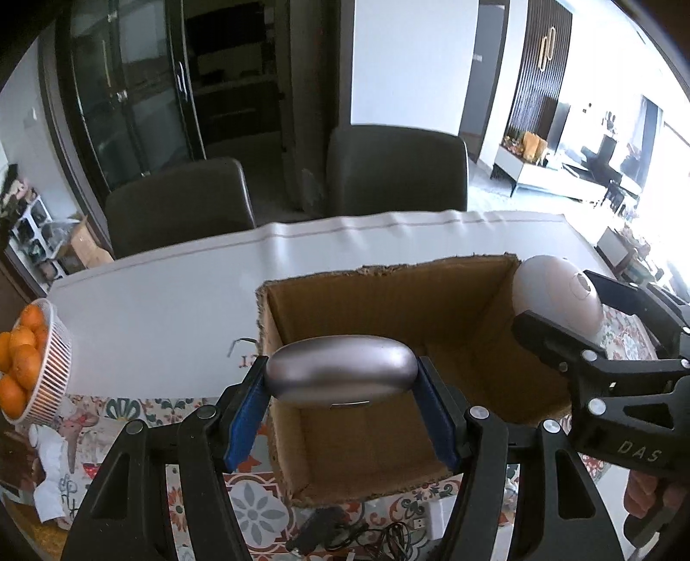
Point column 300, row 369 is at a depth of 9.5 centimeters.
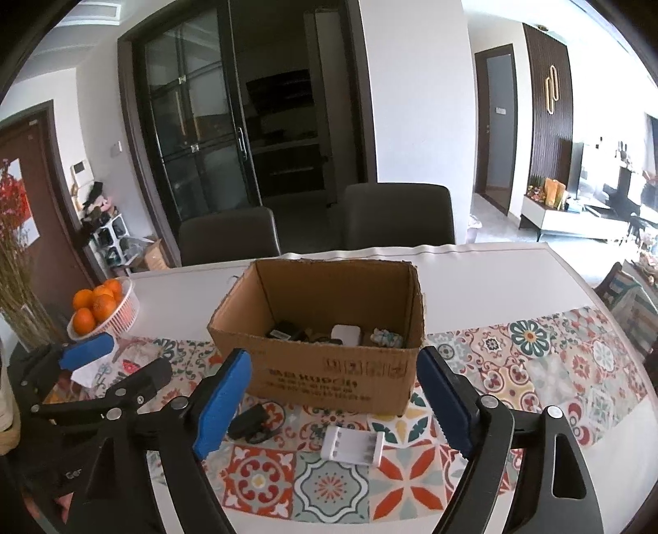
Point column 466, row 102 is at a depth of 100.1 centimeters.
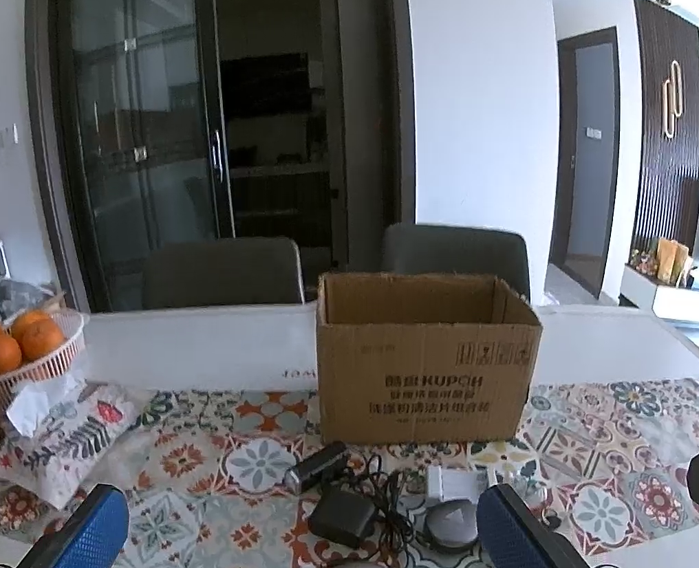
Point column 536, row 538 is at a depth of 7.5 centimeters.
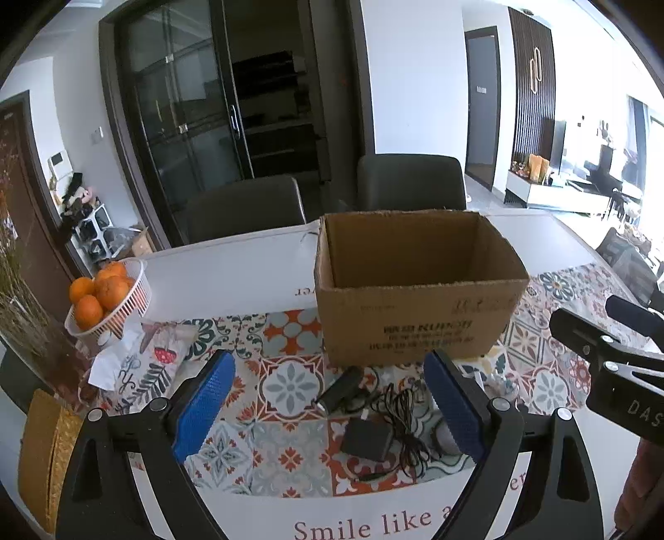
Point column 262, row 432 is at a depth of 27.4 centimeters.
